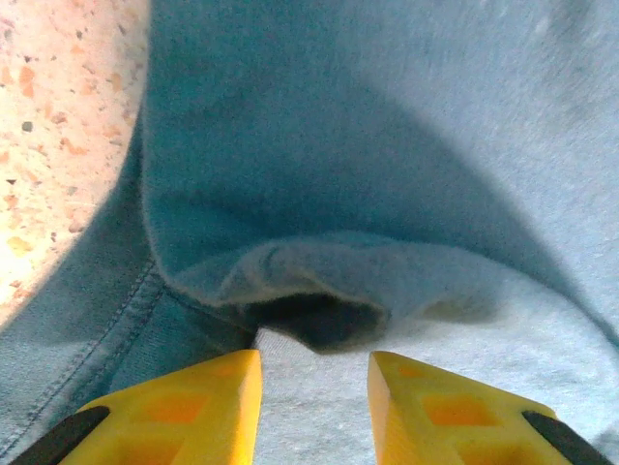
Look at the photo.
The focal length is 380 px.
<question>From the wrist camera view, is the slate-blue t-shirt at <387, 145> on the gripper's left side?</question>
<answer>No</answer>
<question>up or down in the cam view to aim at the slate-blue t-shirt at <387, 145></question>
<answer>up</answer>
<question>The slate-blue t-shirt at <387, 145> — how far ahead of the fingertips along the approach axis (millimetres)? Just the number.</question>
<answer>28</answer>
